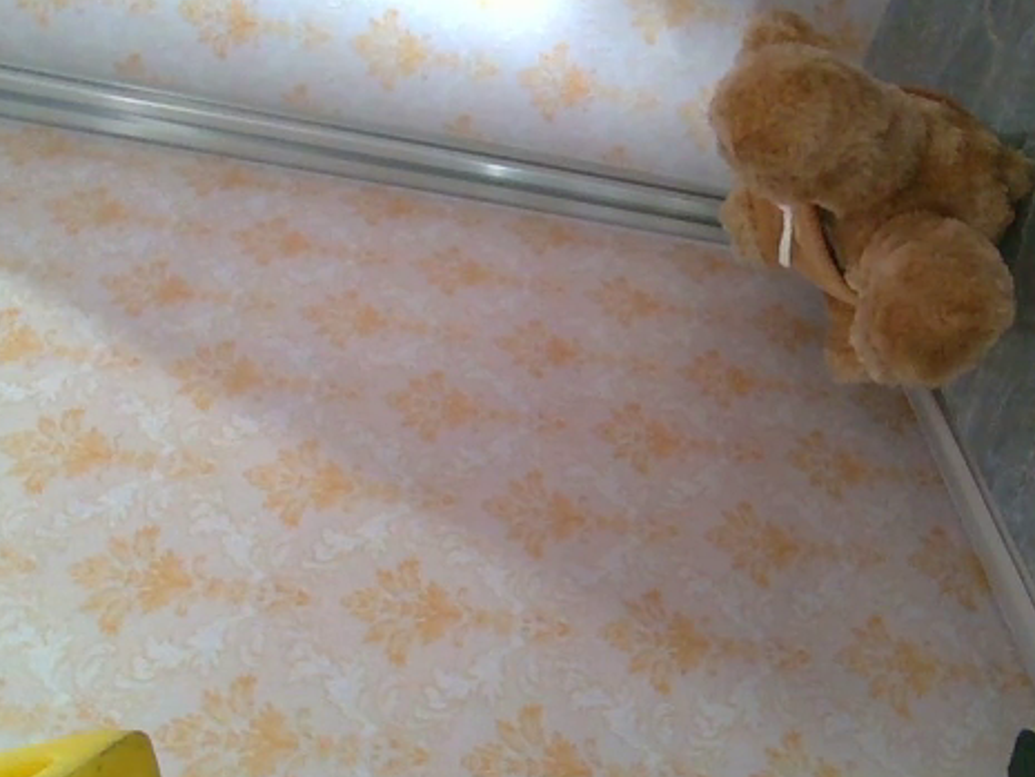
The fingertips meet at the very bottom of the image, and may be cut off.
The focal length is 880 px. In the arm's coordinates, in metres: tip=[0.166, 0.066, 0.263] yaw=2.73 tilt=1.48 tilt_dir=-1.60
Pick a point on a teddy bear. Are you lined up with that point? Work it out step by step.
Teddy bear: at (871, 201)
Going straight down, the gripper lands: right of the image
Gap right in the image: about -0.111 m
Gap up in the image: about 0.332 m
Image right, in the arm's axes = (cos(yaw), sin(yaw)) = (cos(2.73), sin(2.73)) = (-0.916, 0.400)
Image up, in the arm's axes = (-sin(yaw), cos(yaw)) = (-0.400, -0.916)
Move = gap right * image right + gap up * image up = -0.111 * (-0.916, 0.400) + 0.332 * (-0.400, -0.916) = (-0.031, -0.349) m
Goal = tip + move = (0.166, 0.066) + (-0.031, -0.349) = (0.135, -0.283) m
Length of the move = sqrt((-0.031)^2 + (-0.349)^2) = 0.350 m
Lined up (within 0.02 m)? 0.350 >= 0.02, so no
